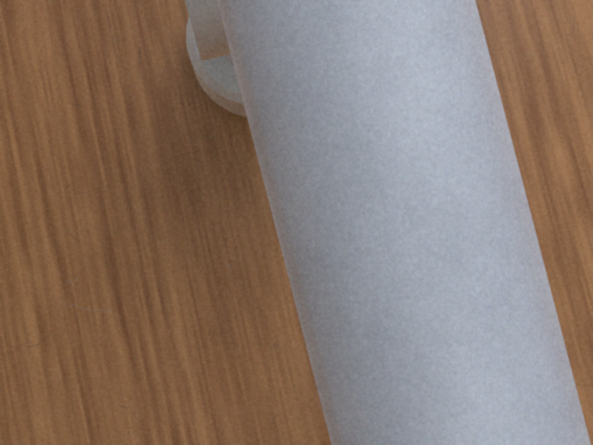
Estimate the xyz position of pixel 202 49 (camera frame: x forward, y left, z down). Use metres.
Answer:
(0.470, 0.043, -0.079)

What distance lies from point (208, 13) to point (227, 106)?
0.115 m

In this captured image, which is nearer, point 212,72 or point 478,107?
point 478,107

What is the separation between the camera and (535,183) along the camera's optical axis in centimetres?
57.4

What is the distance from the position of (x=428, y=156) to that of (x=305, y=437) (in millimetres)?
405

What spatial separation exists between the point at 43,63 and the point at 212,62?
10.6cm

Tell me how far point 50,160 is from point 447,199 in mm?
440

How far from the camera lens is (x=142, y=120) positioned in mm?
580

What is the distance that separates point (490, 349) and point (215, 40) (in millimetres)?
322

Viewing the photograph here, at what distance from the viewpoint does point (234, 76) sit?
1.796 feet

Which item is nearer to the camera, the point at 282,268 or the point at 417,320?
the point at 417,320

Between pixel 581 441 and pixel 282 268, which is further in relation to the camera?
pixel 282 268

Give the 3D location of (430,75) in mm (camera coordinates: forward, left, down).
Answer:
(170, -22, -24)

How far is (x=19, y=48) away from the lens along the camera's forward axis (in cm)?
58.7

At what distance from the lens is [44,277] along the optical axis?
566 mm

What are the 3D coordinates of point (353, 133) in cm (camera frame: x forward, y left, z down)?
(16.9, -0.9, -1.4)

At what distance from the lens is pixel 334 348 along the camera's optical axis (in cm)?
17.7

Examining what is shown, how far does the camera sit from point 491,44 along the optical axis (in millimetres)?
586

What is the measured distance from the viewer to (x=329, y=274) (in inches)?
6.87

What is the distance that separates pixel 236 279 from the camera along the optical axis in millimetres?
566

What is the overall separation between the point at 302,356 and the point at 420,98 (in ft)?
1.320
